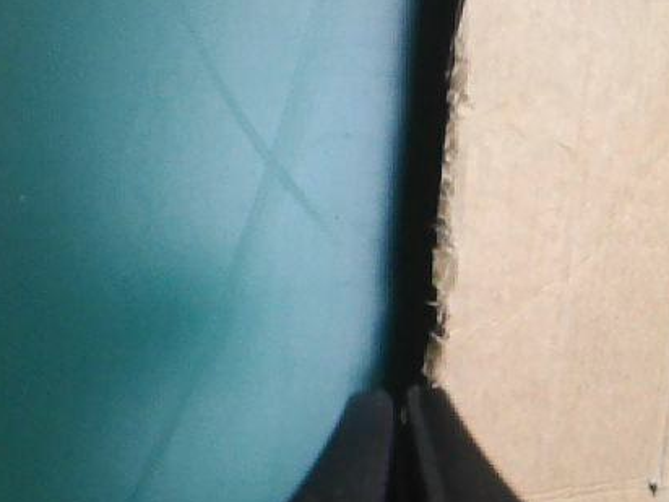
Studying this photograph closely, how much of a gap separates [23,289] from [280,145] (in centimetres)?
7.2

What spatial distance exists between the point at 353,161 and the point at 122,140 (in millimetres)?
60

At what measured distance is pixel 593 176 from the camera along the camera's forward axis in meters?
0.245

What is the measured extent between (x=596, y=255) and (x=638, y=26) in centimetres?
7.4

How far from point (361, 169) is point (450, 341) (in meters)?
0.056

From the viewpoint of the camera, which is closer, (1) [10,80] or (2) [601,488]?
(1) [10,80]

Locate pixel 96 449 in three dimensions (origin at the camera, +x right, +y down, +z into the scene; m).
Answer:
(-0.059, 0.049, 0.206)

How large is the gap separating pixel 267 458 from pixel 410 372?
0.046 metres

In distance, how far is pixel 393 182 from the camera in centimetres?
22.7

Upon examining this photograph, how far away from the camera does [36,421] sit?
20.1 centimetres

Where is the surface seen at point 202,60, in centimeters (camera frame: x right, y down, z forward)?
(-3.4, -4.9, 21.0)

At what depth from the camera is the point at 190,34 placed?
0.684ft

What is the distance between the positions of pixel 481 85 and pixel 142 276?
0.358 feet

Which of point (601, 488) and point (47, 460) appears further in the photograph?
point (601, 488)

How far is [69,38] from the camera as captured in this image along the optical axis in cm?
20.2

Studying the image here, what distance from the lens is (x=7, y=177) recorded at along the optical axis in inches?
7.78

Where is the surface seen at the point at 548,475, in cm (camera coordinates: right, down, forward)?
(6.6, 6.9, 24.6)

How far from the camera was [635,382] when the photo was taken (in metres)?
0.253

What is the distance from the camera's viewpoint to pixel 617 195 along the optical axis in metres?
0.248

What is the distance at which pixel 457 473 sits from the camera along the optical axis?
90mm
